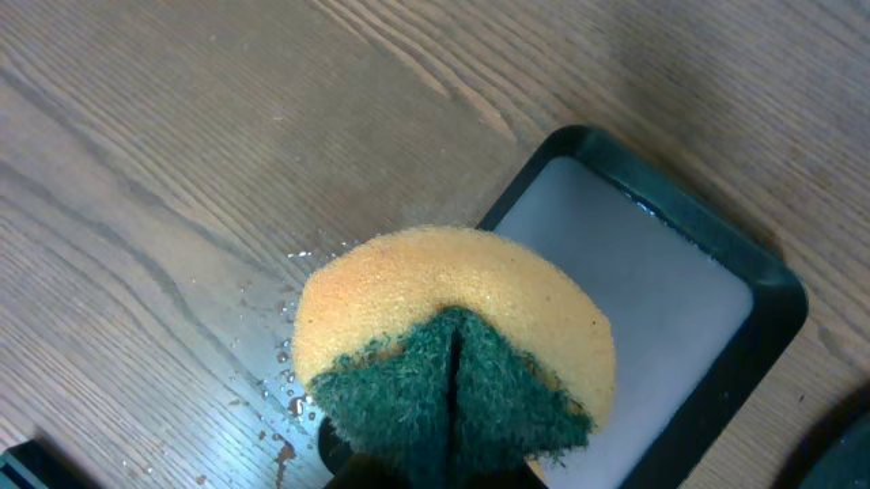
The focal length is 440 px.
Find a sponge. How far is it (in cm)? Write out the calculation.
Pixel: (454, 359)
Opposite edges: (313, 393), (595, 307)
Span in the image = √((595 - 313)² + (393 - 307)²) = 295 px
True span ≈ 5.2 cm
Depth = focal length × true span / span in the image = 440 × 5.2 / 295 = 7.8 cm
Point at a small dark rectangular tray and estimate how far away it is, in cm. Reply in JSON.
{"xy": [768, 330], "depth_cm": 27.3}
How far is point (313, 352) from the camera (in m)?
0.08
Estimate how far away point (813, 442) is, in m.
0.29
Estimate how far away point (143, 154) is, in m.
0.34
